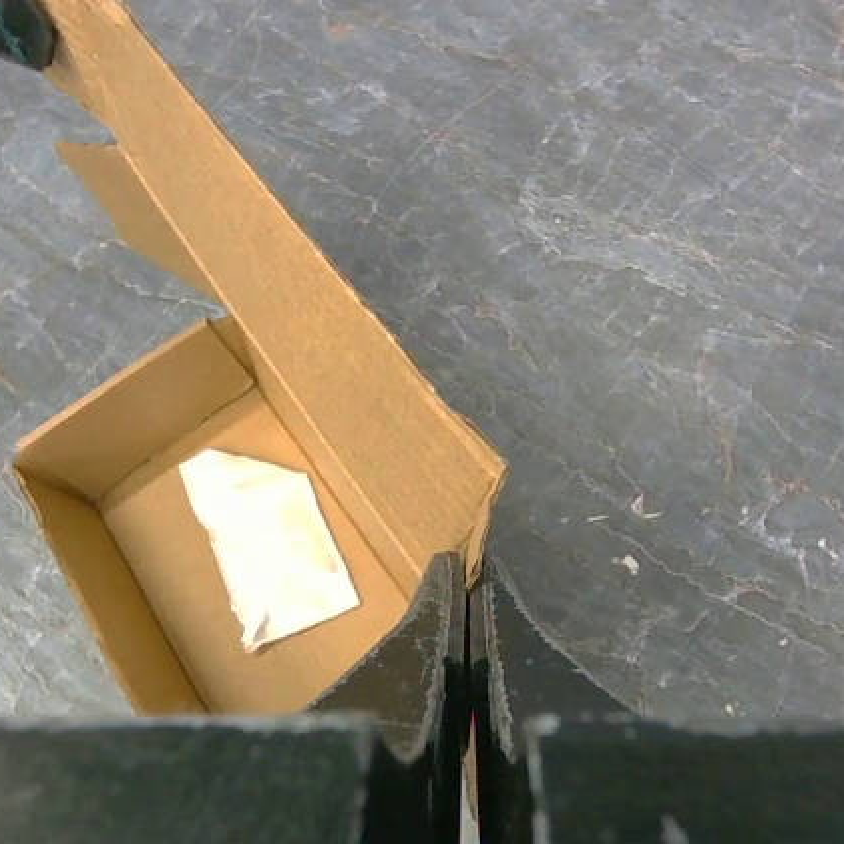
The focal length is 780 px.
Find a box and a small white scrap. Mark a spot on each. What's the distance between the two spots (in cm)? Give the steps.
Box: at (108, 472), depth ≈ 33.3 cm
Small white scrap: at (279, 562), depth ≈ 31.8 cm
Offset across the image ≈ 8.6 cm
Depth offset = 33.3 - 31.8 = 1.5 cm
Distance = sqrt(offset across the image^2 + depth offset^2) = sqrt(8.6^2 + 1.5^2) = 8.7 cm
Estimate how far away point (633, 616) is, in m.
0.30
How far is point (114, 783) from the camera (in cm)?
3.2
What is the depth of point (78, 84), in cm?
22.0
